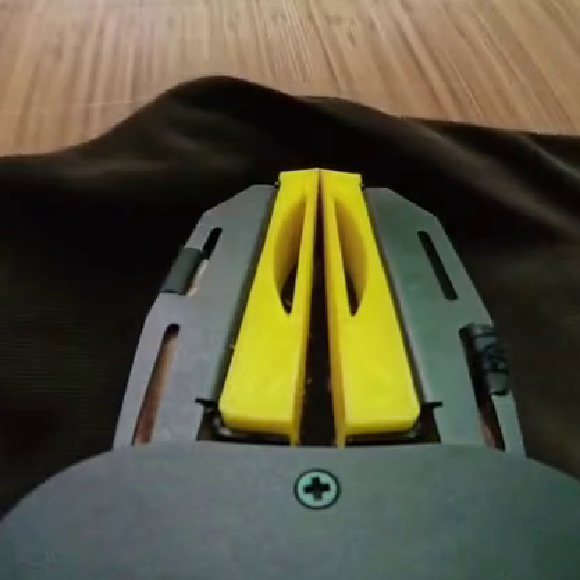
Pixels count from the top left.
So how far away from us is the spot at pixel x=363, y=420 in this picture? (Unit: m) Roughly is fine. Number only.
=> 0.07
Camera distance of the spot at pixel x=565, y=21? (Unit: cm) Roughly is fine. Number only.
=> 39
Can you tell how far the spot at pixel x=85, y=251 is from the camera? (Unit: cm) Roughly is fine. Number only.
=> 19
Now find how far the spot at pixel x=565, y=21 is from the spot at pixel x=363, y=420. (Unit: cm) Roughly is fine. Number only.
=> 65
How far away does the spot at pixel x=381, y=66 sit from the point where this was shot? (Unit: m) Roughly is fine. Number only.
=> 0.29
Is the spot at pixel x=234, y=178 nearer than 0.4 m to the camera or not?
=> yes
